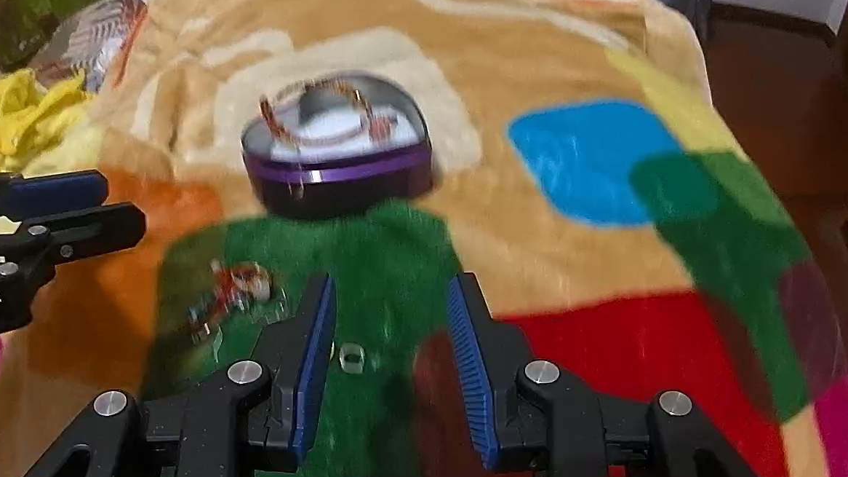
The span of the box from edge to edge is 97 mm.
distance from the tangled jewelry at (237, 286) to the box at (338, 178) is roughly 73 mm
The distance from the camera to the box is 215 mm.
